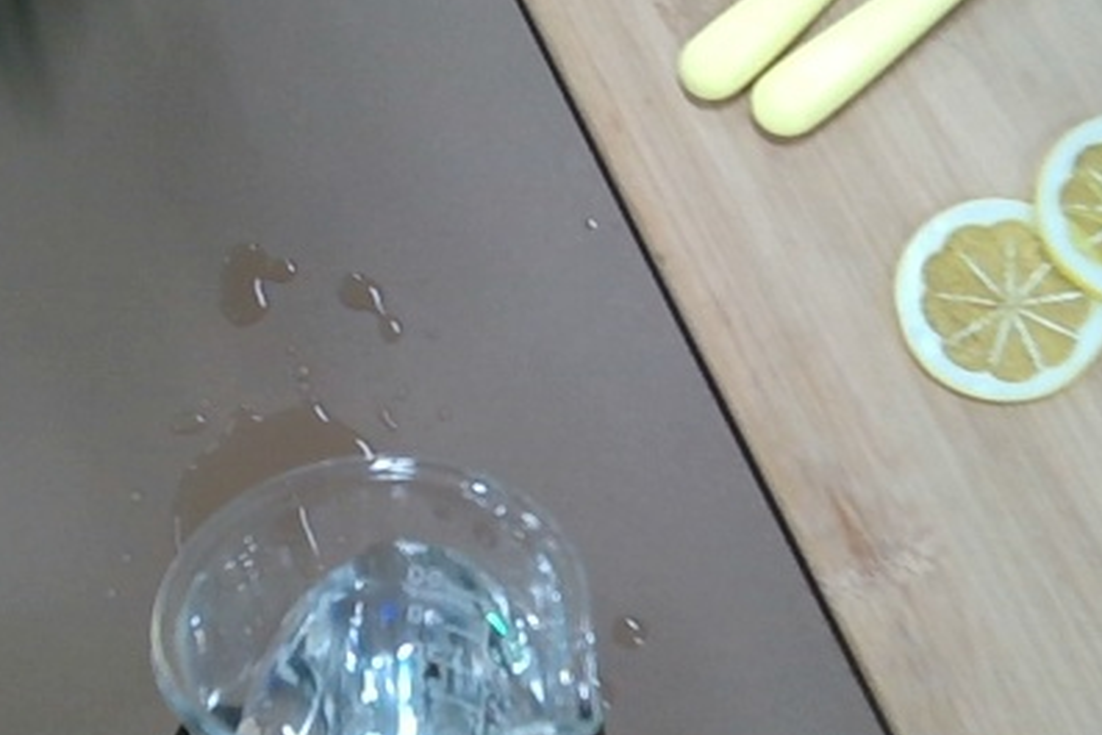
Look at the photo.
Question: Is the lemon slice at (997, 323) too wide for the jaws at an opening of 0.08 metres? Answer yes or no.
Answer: No.

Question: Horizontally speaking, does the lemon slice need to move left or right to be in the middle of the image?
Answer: Left.

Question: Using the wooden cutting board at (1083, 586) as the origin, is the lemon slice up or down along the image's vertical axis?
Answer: Up.

